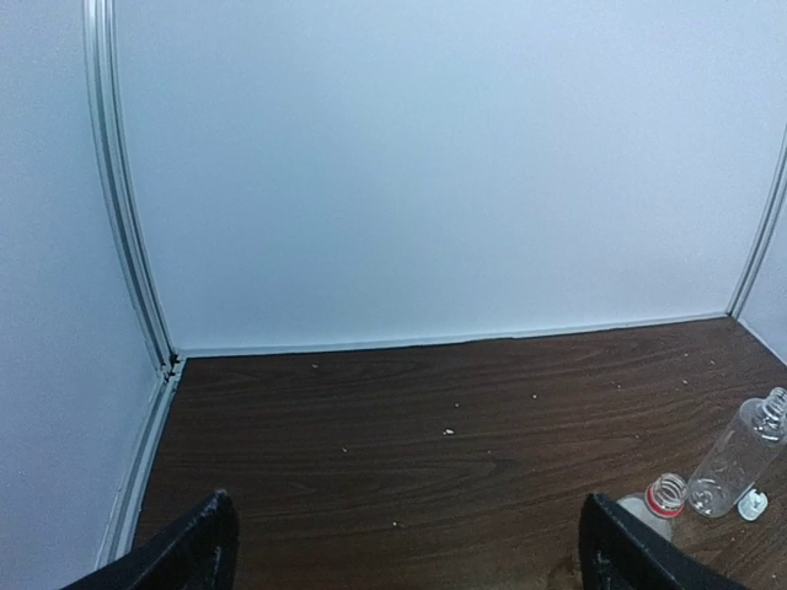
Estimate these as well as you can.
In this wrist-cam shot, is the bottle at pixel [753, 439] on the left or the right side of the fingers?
Right.
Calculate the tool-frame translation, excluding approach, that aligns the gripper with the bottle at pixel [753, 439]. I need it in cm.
34.5 cm right and 15.6 cm down.
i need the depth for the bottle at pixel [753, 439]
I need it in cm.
29.6 cm.
